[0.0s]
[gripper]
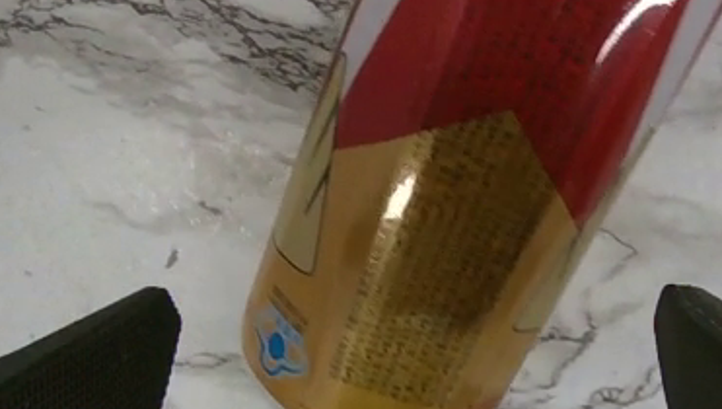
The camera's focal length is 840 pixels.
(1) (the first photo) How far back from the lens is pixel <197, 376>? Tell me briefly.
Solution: By my estimate, pixel <197, 376> is 25.6 centimetres from the camera.
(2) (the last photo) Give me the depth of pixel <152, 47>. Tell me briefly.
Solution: The photo places pixel <152, 47> at a depth of 21.9 centimetres.
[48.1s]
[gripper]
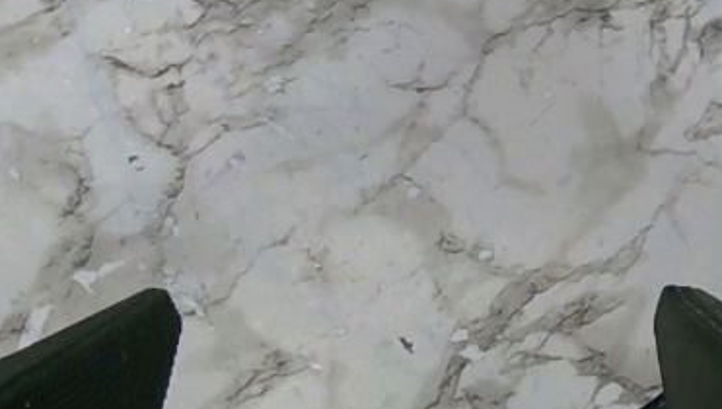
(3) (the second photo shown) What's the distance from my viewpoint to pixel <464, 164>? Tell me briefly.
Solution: The range from the camera to pixel <464, 164> is 37.4 centimetres.
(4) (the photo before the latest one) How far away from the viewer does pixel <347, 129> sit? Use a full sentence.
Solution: Relative to the camera, pixel <347, 129> sits at a depth of 16.1 centimetres.
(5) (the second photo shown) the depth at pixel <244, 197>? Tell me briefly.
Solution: From the lens, pixel <244, 197> is about 33.7 centimetres away.
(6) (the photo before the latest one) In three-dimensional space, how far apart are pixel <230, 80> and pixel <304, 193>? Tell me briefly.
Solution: The distance of pixel <230, 80> from pixel <304, 193> is about 6.0 centimetres.
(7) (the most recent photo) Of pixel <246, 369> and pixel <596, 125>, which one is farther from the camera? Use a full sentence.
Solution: Of pixel <596, 125> and pixel <246, 369>, the more distant from the viewpoint is pixel <596, 125>.
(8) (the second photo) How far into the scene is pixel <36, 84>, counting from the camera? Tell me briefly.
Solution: The distance from the camera to pixel <36, 84> is 30.8 centimetres.
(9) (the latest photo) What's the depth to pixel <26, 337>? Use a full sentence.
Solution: Seen from the camera, pixel <26, 337> lies at a depth of 30.9 centimetres.
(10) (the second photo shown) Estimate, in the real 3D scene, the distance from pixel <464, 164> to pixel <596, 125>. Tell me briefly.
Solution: Pixel <464, 164> and pixel <596, 125> sit about 7.6 centimetres from each other.
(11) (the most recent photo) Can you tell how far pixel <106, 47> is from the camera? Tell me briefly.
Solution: Pixel <106, 47> appears at a camera distance of 31.7 centimetres.
